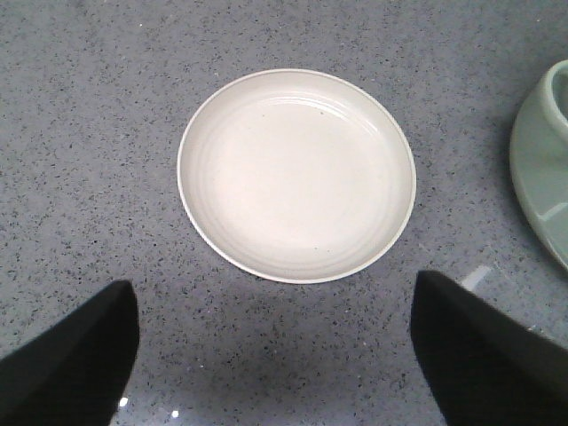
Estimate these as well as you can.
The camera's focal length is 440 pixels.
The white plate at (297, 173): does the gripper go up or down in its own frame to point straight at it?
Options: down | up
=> down
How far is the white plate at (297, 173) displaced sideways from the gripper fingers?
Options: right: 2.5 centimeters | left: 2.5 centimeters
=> right: 2.5 centimeters
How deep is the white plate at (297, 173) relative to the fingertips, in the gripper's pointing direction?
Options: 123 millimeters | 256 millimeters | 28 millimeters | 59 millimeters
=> 256 millimeters
